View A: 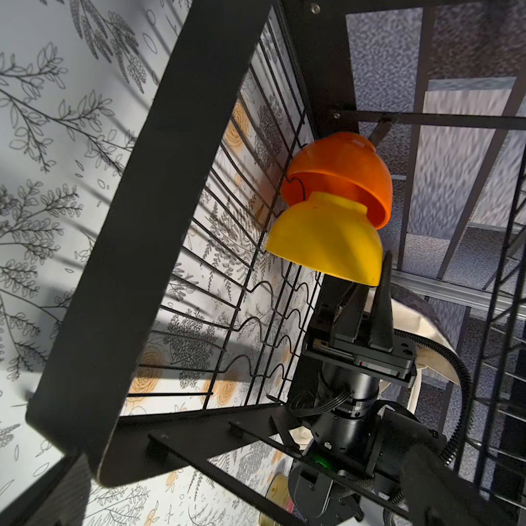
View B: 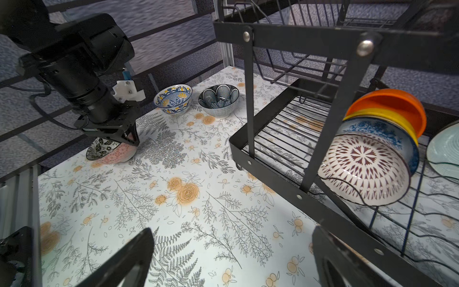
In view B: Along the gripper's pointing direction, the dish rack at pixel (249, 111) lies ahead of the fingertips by 0.150 metres.
